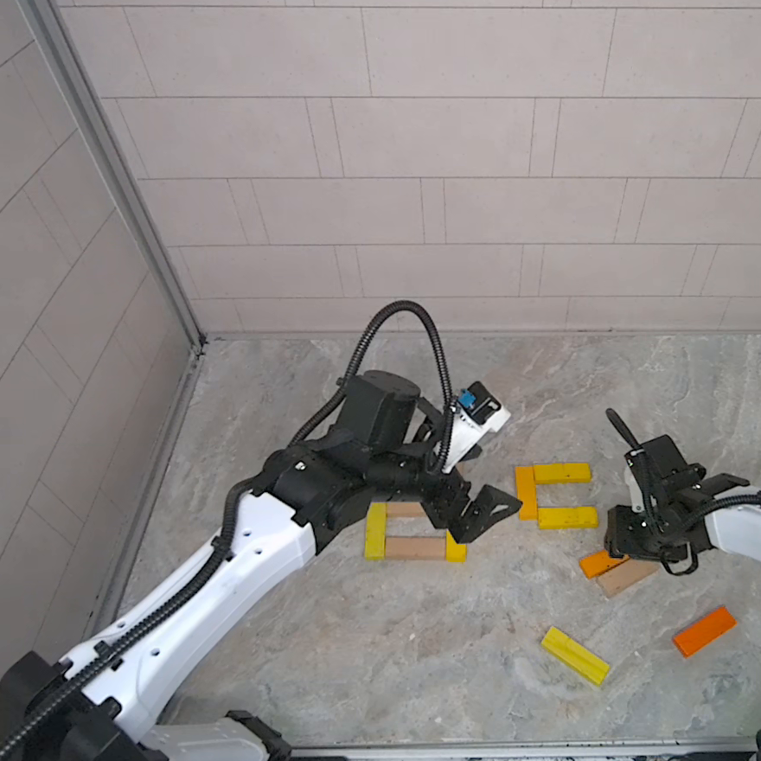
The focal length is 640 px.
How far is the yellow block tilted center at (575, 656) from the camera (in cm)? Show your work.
Actual size ≈ 9.5 cm
Opposite edges: (543, 634), (607, 677)
Apparent size = √((607 - 543)² + (677 - 634)²) = 77 px
Distance from the camera = focal length · actual size / apparent size = 640 · 9.5 / 77 = 79.0 cm
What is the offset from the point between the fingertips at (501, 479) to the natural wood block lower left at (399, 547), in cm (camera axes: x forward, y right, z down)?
21.3, -14.0, 13.2
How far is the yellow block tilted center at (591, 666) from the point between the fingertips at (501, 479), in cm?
29.4
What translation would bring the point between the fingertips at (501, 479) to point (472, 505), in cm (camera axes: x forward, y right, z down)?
-9.1, -3.3, 1.3
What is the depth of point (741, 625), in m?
0.876
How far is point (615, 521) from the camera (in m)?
0.845
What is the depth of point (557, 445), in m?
1.077
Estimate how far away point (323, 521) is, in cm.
52.3
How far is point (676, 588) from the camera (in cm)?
91.6
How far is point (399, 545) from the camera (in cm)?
94.5
